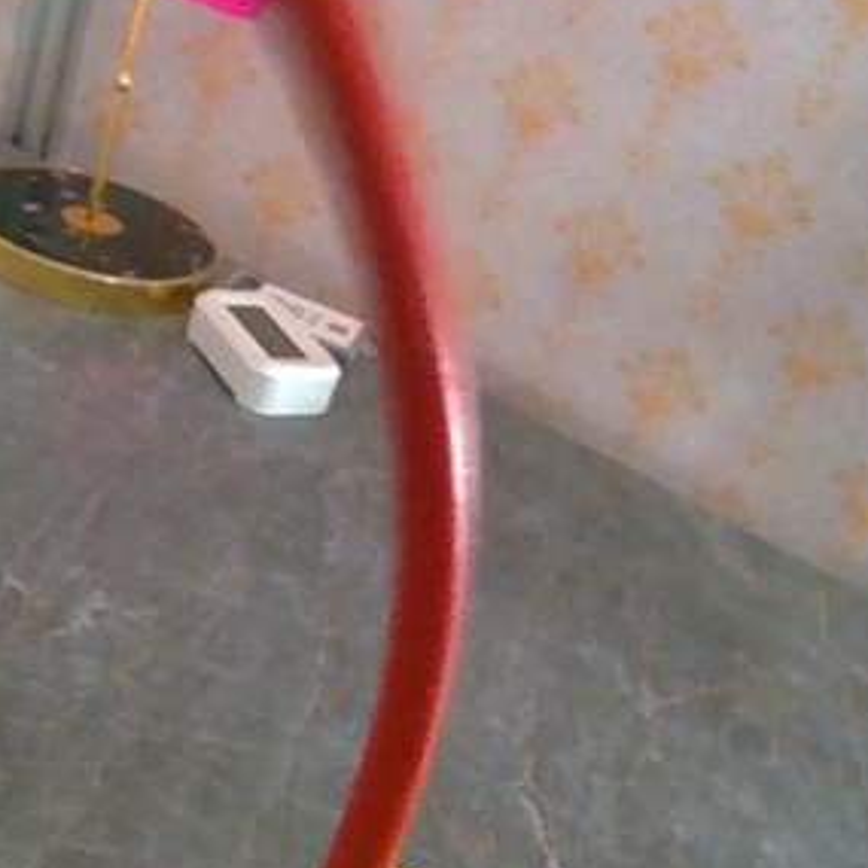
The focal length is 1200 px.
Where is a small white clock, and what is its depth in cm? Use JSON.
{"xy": [257, 348], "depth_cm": 61.9}
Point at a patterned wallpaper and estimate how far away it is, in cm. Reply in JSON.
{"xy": [799, 217], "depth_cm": 66.6}
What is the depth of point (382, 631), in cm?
49.5
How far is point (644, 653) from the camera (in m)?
0.543
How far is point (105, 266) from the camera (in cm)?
65.3
